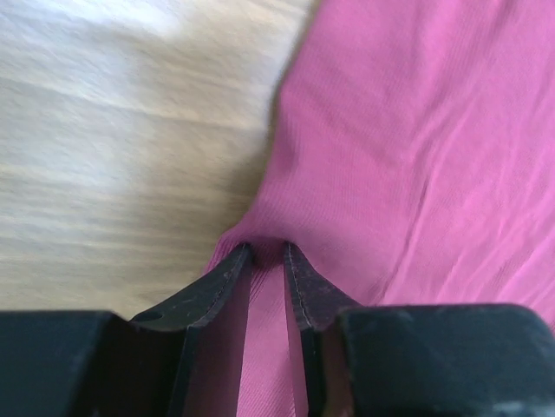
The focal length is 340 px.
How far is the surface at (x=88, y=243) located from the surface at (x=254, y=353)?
96 millimetres

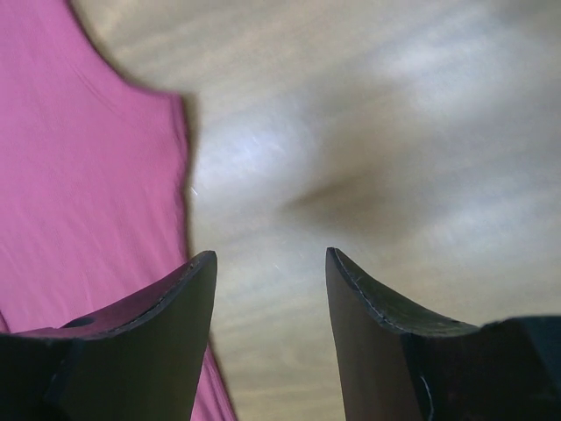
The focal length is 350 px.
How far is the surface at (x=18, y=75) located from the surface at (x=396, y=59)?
219 millimetres

